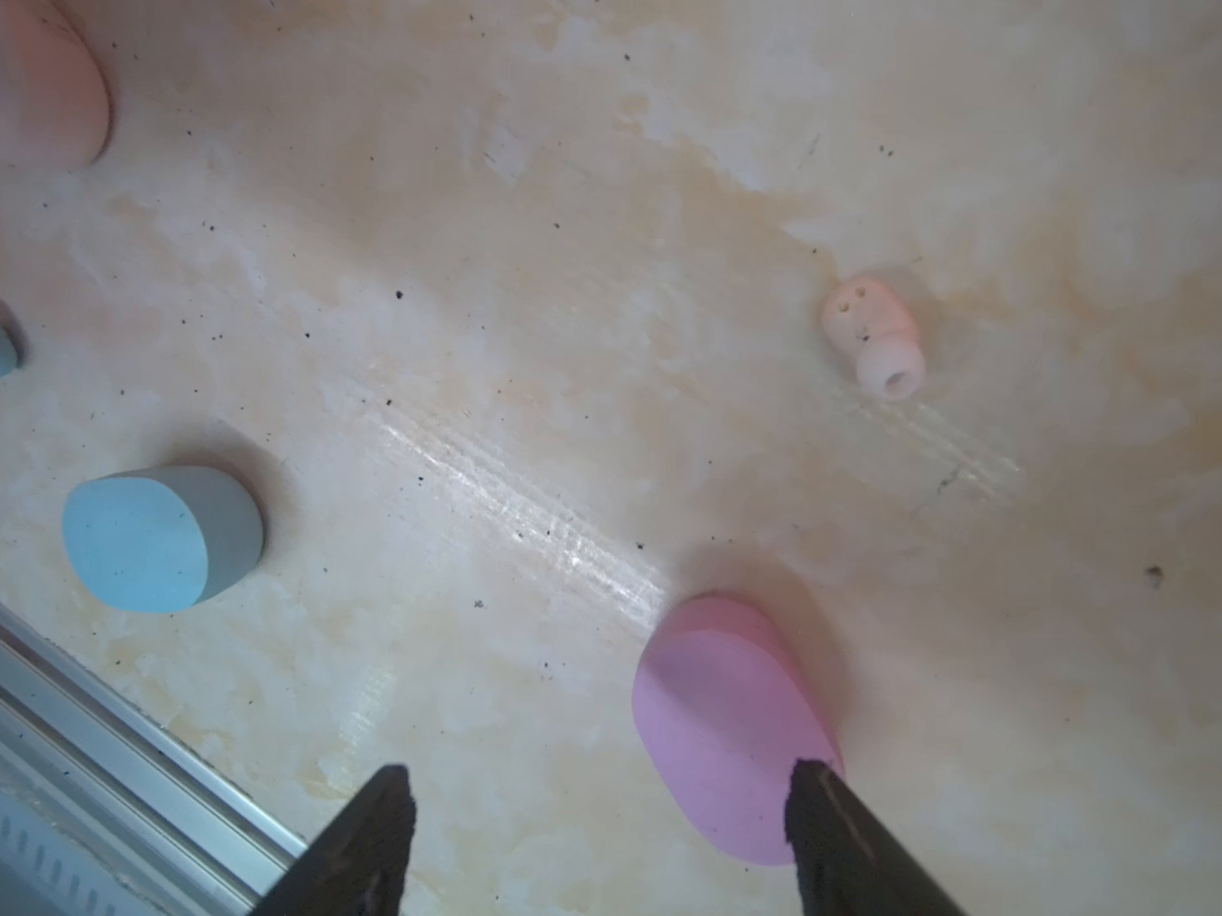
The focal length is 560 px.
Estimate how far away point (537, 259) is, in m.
0.144
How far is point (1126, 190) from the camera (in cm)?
11.1
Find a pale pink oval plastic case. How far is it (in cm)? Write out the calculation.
Position in the image: (726, 711)
Edge pixels: (659, 772), (811, 696)
Apparent size = sqrt((811 - 659)**2 + (772 - 696)**2) = 170 px
True size ~ 4.1 cm
Depth = focal length * true size / apparent size = 560 * 4.1 / 170 = 13.5 cm
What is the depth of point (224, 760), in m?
0.214
